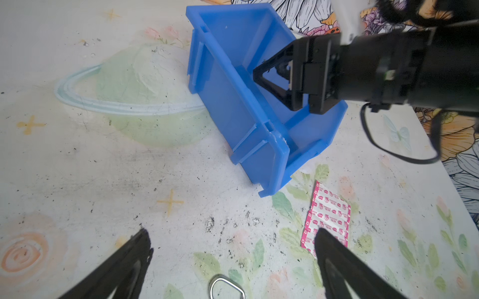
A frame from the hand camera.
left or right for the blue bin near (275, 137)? right
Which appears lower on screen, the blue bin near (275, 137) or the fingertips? the fingertips
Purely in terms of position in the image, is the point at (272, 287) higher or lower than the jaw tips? lower
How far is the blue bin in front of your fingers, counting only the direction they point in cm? roughly 9.8 cm
